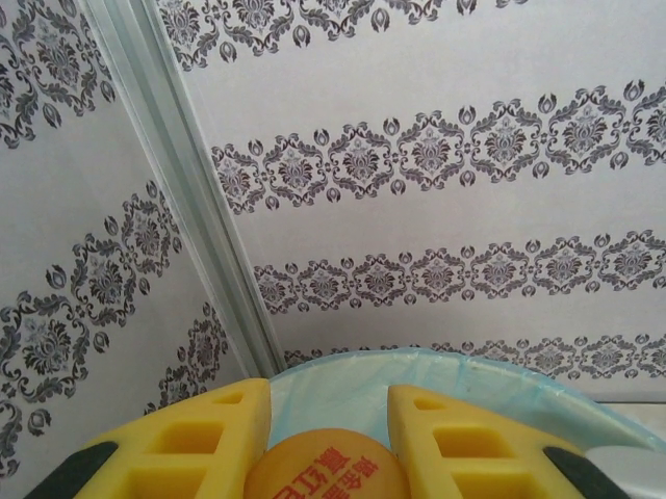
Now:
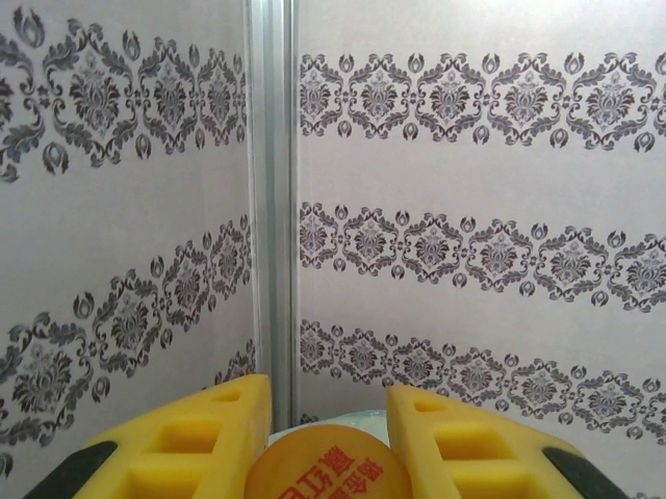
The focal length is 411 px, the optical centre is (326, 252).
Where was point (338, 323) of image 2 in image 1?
[291, 261]
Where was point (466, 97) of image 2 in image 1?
out of view
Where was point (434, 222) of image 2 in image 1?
[357, 134]
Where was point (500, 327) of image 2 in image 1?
[449, 225]
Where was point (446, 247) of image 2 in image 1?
[377, 158]
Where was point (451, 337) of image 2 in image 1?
[404, 246]
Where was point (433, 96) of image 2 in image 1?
out of view
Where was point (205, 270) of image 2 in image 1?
[122, 256]
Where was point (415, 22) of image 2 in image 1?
out of view
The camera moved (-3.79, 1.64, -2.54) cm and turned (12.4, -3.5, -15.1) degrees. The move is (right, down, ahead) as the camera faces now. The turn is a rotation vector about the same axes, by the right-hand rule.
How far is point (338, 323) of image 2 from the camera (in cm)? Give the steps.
In image 1: (291, 261)
Lens distortion: small
Corrected for the turn = (291, 261) rotated by (-12.4, 3.5, 15.1) degrees = (302, 344)
Disparity in x = 302 − 338 = -36 px
Pixels from centre = 302 − 326 = -24 px
Depth = (focal length × move right − pixels from centre × move ahead) / disparity = (411 × (-3.79) − (-24) × (-2.54)) / (-36) = (-1557.69 − 60.96) / (-36) = -1618.65 / (-36) = 45.0 cm
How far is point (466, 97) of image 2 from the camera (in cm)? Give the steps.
In image 1: out of view, so can't triangulate
Depth ≈ 33.9 cm
